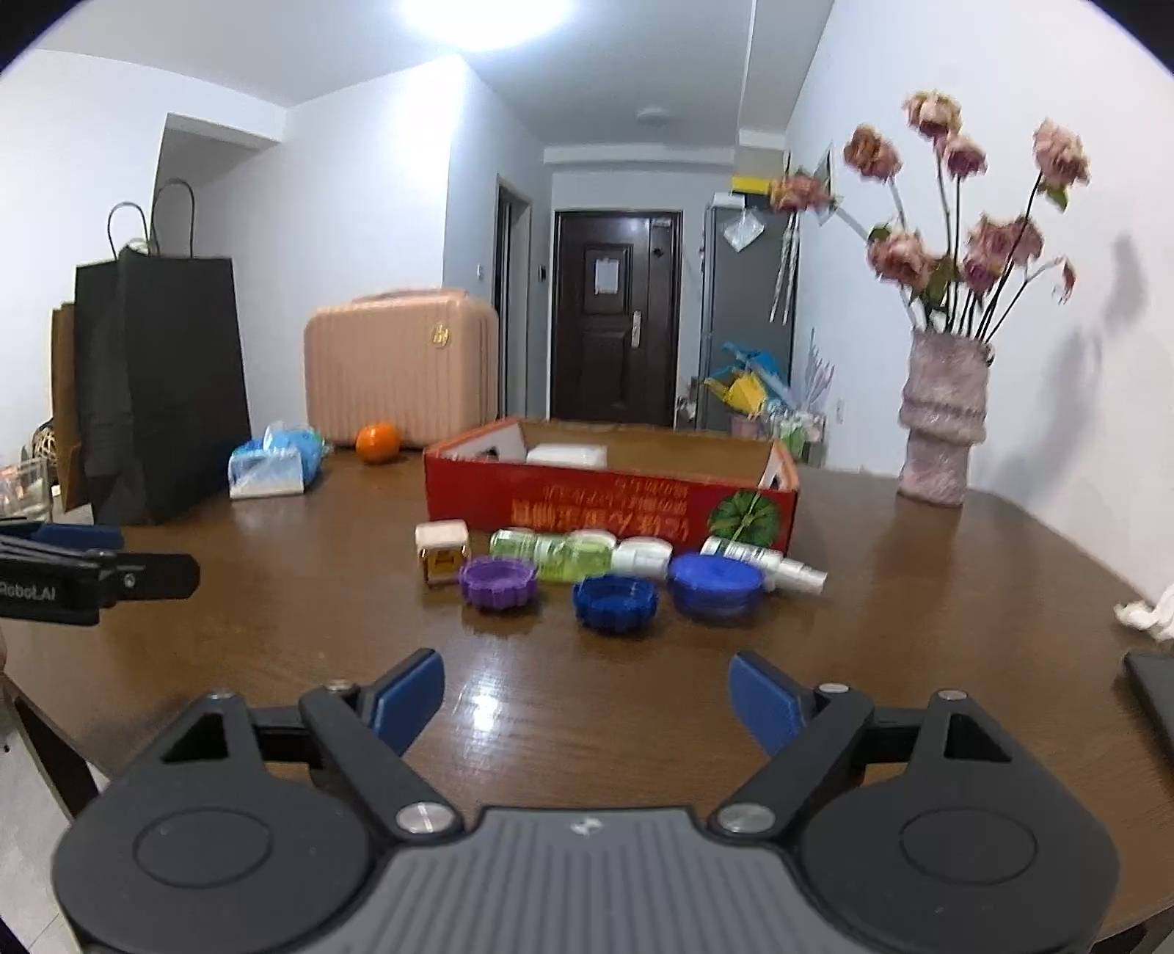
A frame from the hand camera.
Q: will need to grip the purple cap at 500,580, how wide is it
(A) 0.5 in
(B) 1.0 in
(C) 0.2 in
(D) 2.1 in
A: (D)
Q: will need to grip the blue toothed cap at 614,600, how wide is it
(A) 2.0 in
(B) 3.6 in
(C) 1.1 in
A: (A)
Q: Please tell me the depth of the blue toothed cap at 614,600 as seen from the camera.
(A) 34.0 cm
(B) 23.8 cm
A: (A)
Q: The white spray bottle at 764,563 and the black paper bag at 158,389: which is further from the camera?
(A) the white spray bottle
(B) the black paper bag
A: (B)
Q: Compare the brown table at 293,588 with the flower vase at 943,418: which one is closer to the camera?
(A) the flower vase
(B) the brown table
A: (B)
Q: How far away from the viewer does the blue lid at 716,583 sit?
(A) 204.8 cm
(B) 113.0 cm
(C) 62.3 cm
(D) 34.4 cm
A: (D)
